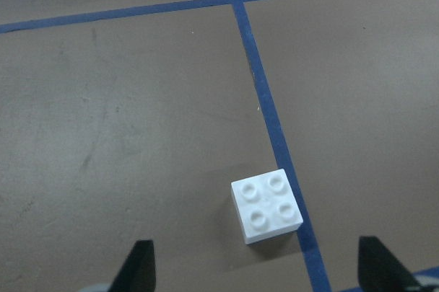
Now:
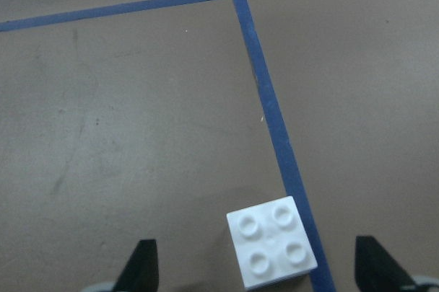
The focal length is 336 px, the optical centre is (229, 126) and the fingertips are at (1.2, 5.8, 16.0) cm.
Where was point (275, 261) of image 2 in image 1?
[270, 217]
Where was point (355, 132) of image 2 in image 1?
[335, 120]
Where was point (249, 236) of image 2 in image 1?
[249, 199]
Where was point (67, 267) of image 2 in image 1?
[98, 227]
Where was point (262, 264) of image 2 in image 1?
[260, 219]
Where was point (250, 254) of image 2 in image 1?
[250, 212]
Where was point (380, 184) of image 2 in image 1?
[354, 162]
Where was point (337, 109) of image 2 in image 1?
[320, 101]
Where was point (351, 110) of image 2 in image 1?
[332, 102]
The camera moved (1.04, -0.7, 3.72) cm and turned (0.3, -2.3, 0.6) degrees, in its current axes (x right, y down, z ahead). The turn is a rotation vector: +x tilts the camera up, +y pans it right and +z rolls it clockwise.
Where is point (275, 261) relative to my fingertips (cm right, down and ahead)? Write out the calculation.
Same point in image 1: (270, 217)
Lens distortion: small
With the camera's turn undone = (270, 217) rotated by (-0.3, 2.3, -0.6) degrees = (285, 219)
Parallax in y = 219 - 261 = -42 px
Pixels from centre = 219 - 126 = 93 px
Depth = (focal length × move down - pixels from centre × move ahead) / parallax = (336 × (-0.7) - 93 × 3.72) / (-42) = (-235.2 - 345.96) / (-42) = -581.16 / (-42) = 13.8 cm
Right of the camera = (x - centre x) × depth / focal length = (275 - 229) × 13.8 / 336 = 1.9 cm
Down from the camera = (y - centre y) × depth / focal length = (261 - 126) × 13.8 / 336 = 5.5 cm
Offset = (right, down, depth) - fingertips = (1.9, 5.5, 13.8) - (1.2, 5.8, 16.0) = (0.7, -0.3, -2.2) cm
Would closing now pinch that exact spot? yes
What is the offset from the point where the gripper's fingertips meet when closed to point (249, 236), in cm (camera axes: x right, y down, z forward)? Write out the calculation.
Same point in image 1: (249, 199)
Lens distortion: small
With the camera's turn undone = (249, 199) rotated by (-0.3, 2.3, -0.6) degrees = (263, 201)
Parallax in y = 201 - 236 = -35 px
Pixels from centre = 201 - 126 = 75 px
Depth = (focal length × move down - pixels from centre × move ahead) / parallax = (336 × (-0.7) - 75 × 3.72) / (-35) = (-235.2 - 279) / (-35) = -514.2 / (-35) = 14.7 cm
Right of the camera = (x - centre x) × depth / focal length = (249 - 229) × 14.7 / 336 = 0.9 cm
Down from the camera = (y - centre y) × depth / focal length = (236 - 126) × 14.7 / 336 = 4.8 cm
Offset = (right, down, depth) - fingertips = (0.9, 4.8, 14.7) - (1.2, 5.8, 16.0) = (-0.3, -1.0, -1.3) cm
Would closing now pinch that exact spot? maybe
